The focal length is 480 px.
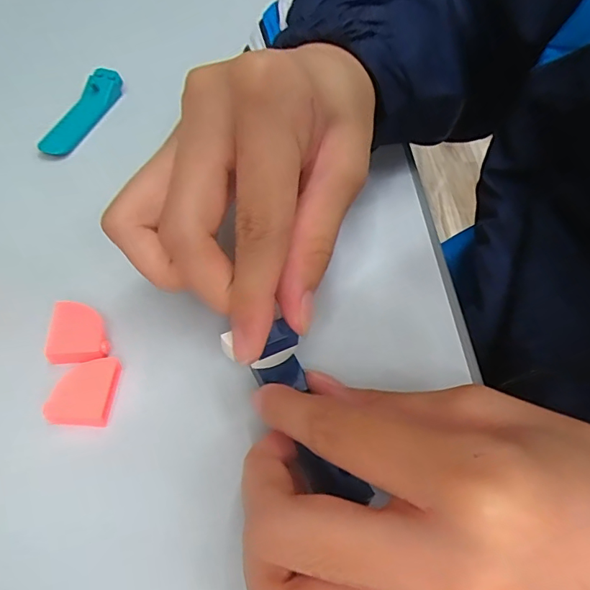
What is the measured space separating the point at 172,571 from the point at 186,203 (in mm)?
114

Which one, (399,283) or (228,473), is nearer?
(228,473)

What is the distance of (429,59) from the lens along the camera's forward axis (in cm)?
23.0

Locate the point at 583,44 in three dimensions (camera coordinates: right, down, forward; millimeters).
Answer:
(143, -124, 239)

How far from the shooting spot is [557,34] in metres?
0.25

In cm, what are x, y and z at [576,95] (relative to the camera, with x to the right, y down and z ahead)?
(14.5, -10.2, 24.8)

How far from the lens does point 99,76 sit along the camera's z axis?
0.902 feet

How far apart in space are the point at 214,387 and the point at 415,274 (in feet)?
0.35

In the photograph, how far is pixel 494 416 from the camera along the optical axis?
0.472ft

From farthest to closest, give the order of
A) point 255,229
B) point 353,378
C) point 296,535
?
1. point 353,378
2. point 255,229
3. point 296,535

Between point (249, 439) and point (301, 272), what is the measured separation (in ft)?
0.21

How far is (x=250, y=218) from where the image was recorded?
0.498 feet

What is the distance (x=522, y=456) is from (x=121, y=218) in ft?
0.45

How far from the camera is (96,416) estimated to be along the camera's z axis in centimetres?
17.2

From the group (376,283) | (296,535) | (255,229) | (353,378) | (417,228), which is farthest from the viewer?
(417,228)

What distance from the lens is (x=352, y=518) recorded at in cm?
11.8

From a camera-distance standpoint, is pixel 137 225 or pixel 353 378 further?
pixel 353 378

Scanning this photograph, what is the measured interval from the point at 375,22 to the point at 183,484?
202 millimetres

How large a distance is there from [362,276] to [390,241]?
31mm

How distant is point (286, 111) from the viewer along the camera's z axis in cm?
14.7

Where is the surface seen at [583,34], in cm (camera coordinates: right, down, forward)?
(14.3, -12.9, 23.9)

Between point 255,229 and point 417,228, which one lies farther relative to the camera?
point 417,228

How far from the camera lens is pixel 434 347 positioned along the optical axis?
0.659ft
